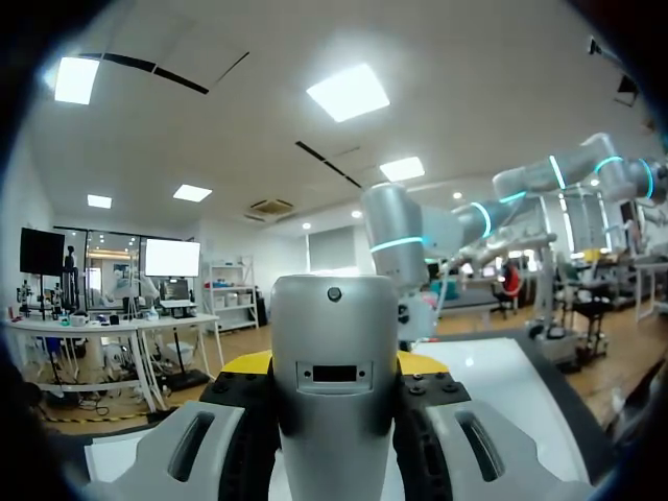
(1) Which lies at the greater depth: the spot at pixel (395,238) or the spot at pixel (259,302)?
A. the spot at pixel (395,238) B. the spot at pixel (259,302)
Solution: B
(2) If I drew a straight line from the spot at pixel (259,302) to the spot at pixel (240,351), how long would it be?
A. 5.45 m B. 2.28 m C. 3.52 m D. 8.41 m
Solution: B
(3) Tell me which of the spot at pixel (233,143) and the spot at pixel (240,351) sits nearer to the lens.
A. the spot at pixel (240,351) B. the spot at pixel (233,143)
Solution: B
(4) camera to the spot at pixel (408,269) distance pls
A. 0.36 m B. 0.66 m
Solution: A
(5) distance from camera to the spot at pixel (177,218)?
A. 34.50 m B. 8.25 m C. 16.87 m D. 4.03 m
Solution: D
